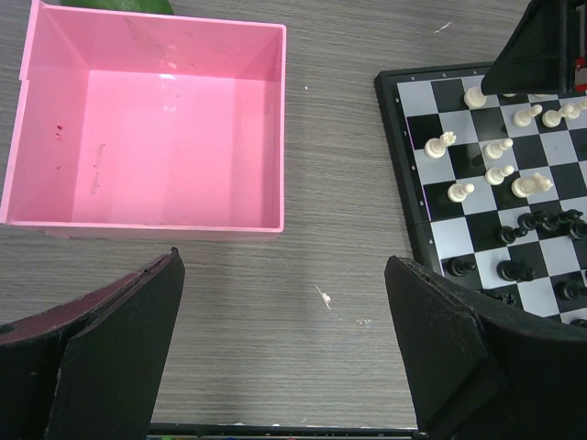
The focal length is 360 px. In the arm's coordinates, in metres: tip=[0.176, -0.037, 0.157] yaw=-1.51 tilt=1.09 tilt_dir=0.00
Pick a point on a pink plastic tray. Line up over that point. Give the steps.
Pink plastic tray: pixel (148, 137)
Spot straight below the gripper: (266, 281)
Offset right in the image ≈ -0.100 m
Offset up in the image ≈ 0.117 m
Image right, in the arm's axes = (cos(yaw), sin(yaw)) = (cos(-1.51), sin(-1.51)) = (0.061, -0.998)
Image up, in the arm's axes = (-sin(yaw), cos(yaw)) = (0.998, 0.061)
Move = offset right * image right + offset up * image up = -0.100 * (0.061, -0.998) + 0.117 * (0.998, 0.061) = (0.111, 0.107) m
Goal = tip + move = (0.176, -0.037) + (0.111, 0.107) = (0.287, 0.070) m
Length of the move = sqrt(0.111^2 + 0.107^2) = 0.154 m
Already lined up (within 0.02 m)? 0.154 >= 0.02, so no
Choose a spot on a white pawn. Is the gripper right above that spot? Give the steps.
White pawn: pixel (459, 192)
Spot straight below the gripper: (266, 281)
Offset right in the image ≈ 0.160 m
Offset up in the image ≈ 0.071 m
Image right, in the arm's axes = (cos(yaw), sin(yaw)) = (cos(-1.51), sin(-1.51)) = (0.061, -0.998)
Image up, in the arm's axes = (-sin(yaw), cos(yaw)) = (0.998, 0.061)
Move = offset right * image right + offset up * image up = 0.160 * (0.061, -0.998) + 0.071 * (0.998, 0.061) = (0.081, -0.155) m
Goal = tip + move = (0.176, -0.037) + (0.081, -0.155) = (0.257, -0.192) m
Length of the move = sqrt(0.081^2 + (-0.155)^2) = 0.175 m
Lined up (within 0.02 m)? 0.175 >= 0.02, so no
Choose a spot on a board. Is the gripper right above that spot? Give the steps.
Board: pixel (423, 105)
Spot straight below the gripper: (266, 281)
Offset right in the image ≈ 0.137 m
Offset up in the image ≈ 0.153 m
Image right, in the arm's axes = (cos(yaw), sin(yaw)) = (cos(-1.51), sin(-1.51)) = (0.061, -0.998)
Image up, in the arm's axes = (-sin(yaw), cos(yaw)) = (0.998, 0.061)
Move = offset right * image right + offset up * image up = 0.137 * (0.061, -0.998) + 0.153 * (0.998, 0.061) = (0.161, -0.127) m
Goal = tip + move = (0.176, -0.037) + (0.161, -0.127) = (0.337, -0.164) m
Length of the move = sqrt(0.161^2 + (-0.127)^2) = 0.205 m
Lined up (within 0.02 m)? 0.205 >= 0.02, so no
